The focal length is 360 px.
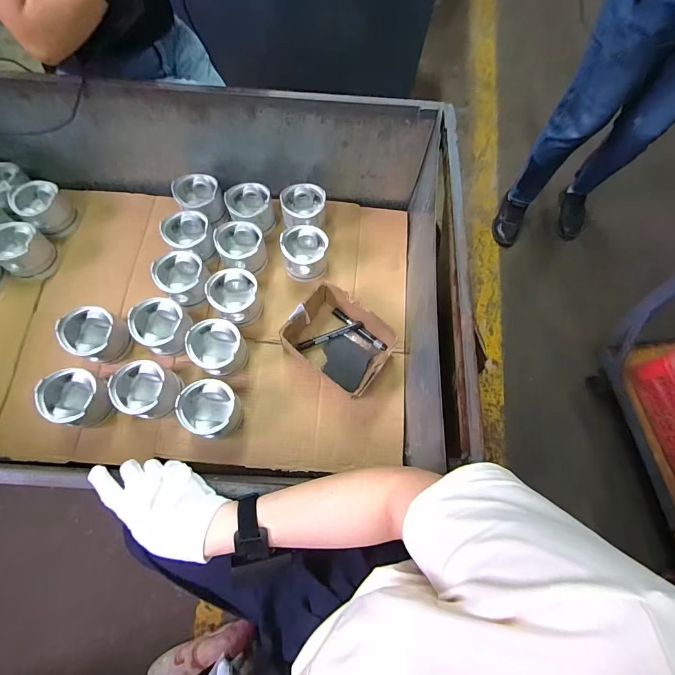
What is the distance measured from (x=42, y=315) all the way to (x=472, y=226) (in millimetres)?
1420

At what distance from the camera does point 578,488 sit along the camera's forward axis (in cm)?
114.5

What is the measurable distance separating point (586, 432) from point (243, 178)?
4.260 feet

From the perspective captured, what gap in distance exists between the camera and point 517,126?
1.94 m

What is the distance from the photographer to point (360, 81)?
4.324 feet

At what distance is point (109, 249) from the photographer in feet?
2.79

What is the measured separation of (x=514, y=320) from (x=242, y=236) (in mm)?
1069

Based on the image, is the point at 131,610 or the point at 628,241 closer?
the point at 131,610

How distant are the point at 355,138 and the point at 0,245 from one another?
80.0 centimetres

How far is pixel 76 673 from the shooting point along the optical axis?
0.88 metres

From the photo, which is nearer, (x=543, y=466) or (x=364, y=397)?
(x=364, y=397)

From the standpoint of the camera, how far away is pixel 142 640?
0.91m

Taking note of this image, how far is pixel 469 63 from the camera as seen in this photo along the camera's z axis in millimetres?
1863

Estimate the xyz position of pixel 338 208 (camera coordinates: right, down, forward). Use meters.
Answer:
(0.003, -0.334, 0.939)

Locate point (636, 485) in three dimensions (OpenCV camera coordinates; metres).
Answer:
(0.913, 0.452, 1.111)

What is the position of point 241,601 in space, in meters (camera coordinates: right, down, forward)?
(-0.139, 0.384, 0.529)

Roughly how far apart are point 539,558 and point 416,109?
77.3 cm

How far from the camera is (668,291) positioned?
897 millimetres

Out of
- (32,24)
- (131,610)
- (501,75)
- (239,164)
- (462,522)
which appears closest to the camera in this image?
(462,522)

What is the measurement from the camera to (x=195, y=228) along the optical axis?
856 mm

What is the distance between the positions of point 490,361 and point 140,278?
3.634 ft

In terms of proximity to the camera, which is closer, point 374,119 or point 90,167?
point 374,119

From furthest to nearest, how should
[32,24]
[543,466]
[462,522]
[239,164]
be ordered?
1. [543,466]
2. [239,164]
3. [32,24]
4. [462,522]
